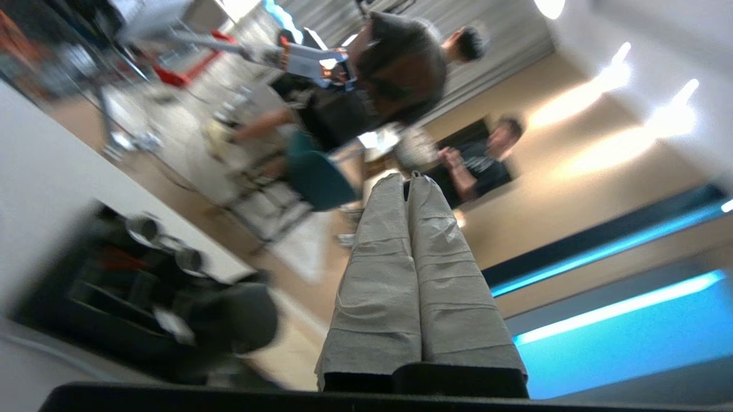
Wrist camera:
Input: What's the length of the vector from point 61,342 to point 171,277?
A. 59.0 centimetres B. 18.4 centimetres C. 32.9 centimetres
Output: B
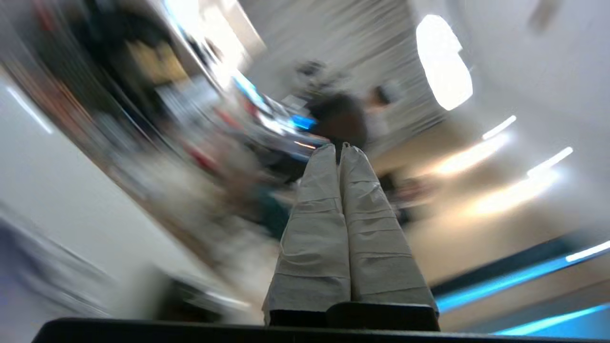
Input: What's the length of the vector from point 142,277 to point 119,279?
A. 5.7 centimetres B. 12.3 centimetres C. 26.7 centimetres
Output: A
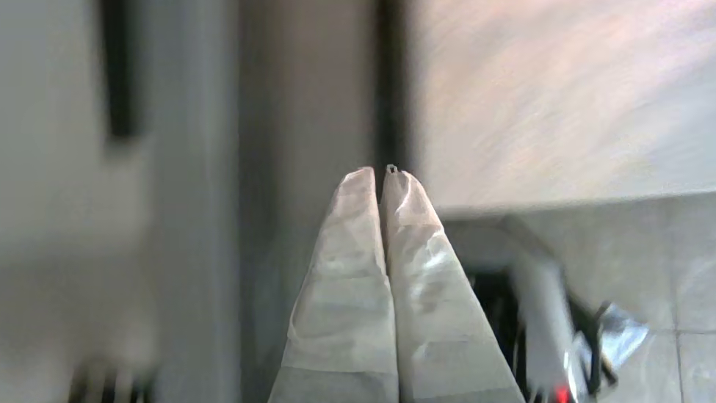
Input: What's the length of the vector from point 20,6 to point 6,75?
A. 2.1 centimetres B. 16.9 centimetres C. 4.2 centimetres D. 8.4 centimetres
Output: D
